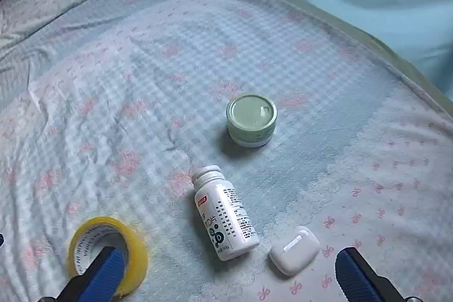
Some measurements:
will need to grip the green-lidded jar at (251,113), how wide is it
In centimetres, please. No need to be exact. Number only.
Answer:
6
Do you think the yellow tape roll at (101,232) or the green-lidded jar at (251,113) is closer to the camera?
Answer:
yellow tape roll
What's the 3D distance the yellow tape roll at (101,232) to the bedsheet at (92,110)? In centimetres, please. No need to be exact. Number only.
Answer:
22
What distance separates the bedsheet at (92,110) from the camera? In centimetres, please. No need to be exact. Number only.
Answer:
38
